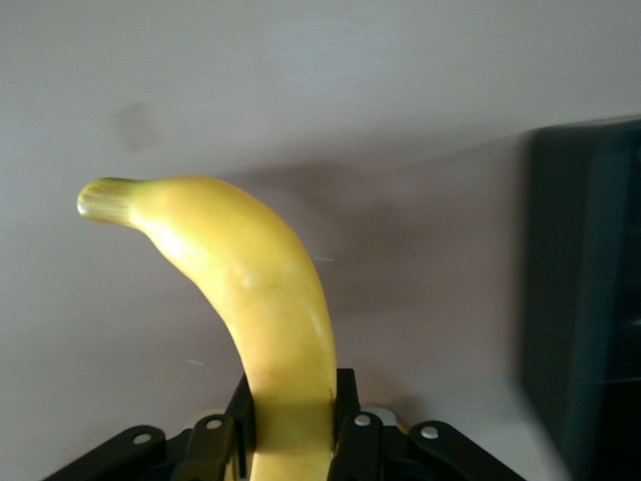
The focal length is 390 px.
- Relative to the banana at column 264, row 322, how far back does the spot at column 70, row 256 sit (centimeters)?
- roughly 17 cm
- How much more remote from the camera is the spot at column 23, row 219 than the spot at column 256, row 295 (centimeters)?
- roughly 17 cm
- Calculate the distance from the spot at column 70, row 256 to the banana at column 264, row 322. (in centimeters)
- roughly 25 cm
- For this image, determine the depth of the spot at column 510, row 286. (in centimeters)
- roughly 31 cm
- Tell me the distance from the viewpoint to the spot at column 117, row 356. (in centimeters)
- roughly 33 cm
